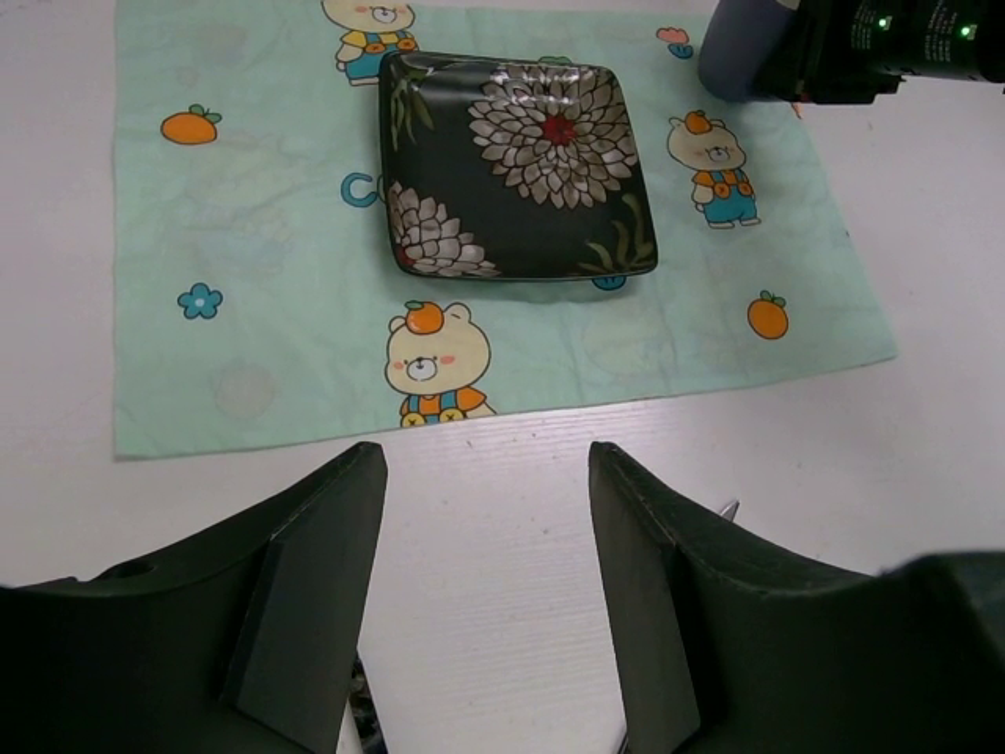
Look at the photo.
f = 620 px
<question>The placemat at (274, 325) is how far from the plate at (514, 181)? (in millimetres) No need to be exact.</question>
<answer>My estimate is 203mm.</answer>
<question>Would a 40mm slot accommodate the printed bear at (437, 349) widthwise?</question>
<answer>no</answer>
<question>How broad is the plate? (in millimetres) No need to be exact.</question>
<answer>Probably around 195mm.</answer>
